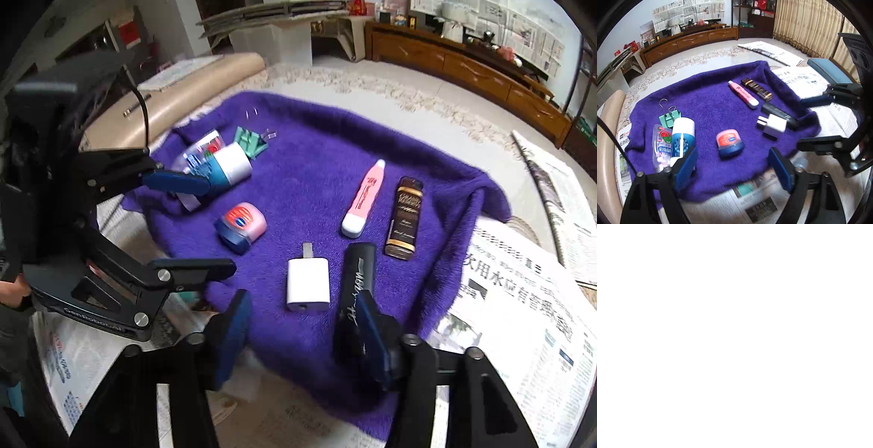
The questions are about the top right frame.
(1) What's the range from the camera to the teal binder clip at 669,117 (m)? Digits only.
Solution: 0.165
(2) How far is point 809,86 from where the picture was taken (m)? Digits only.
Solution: 0.243
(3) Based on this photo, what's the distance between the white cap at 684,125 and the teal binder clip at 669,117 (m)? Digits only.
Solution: 0.054
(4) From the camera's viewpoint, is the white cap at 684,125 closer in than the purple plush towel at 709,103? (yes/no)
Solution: yes
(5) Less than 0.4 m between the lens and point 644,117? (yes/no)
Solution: yes
